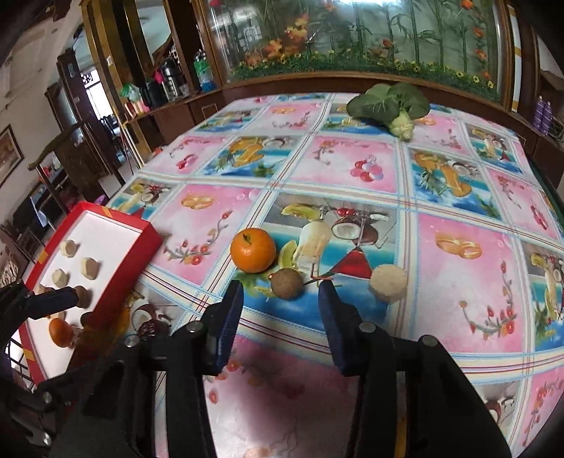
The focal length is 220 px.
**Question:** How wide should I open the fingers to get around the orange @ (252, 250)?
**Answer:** 3.5 centimeters

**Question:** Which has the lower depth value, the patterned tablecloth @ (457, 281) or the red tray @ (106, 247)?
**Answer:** the patterned tablecloth

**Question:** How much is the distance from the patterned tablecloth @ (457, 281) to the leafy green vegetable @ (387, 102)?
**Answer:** 27.6 centimeters

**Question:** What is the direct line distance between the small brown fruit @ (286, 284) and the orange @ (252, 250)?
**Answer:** 3.5 centimeters

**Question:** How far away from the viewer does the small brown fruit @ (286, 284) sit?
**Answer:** 13.8 centimeters

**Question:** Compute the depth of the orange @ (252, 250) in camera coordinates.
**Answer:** 15.2 centimeters

